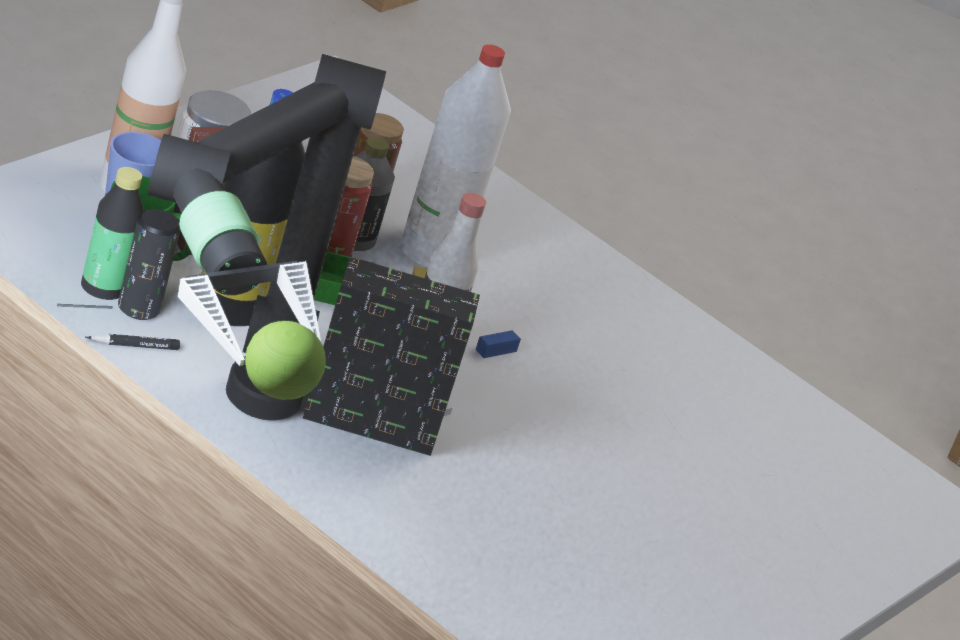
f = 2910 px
range the marker at (138, 341) to the can at (149, 264) (metres):
0.09
distance from camera to the can at (149, 264) (metres):
3.50
the box at (392, 355) distance from viewpoint (metres):
3.40
